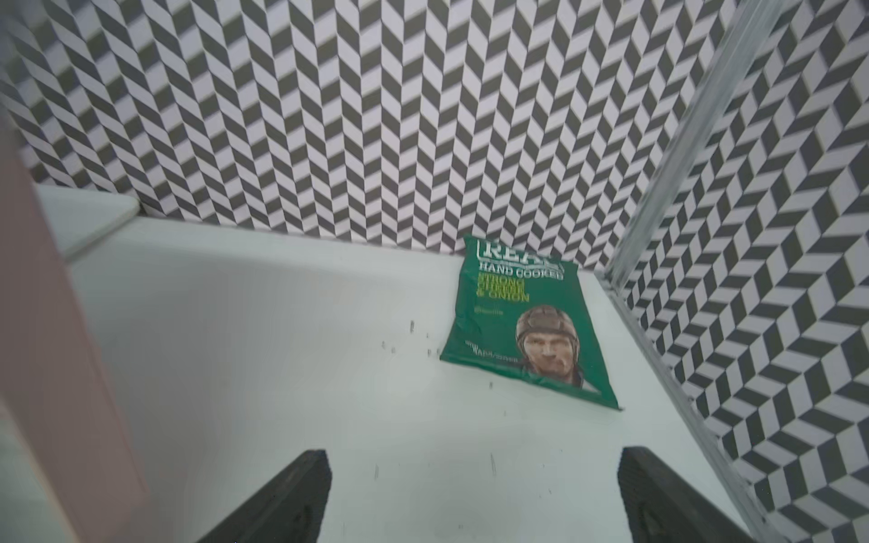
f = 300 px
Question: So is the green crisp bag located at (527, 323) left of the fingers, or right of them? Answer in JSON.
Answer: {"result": "right"}

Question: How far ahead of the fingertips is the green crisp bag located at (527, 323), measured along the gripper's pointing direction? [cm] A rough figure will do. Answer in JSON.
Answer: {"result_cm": 24}

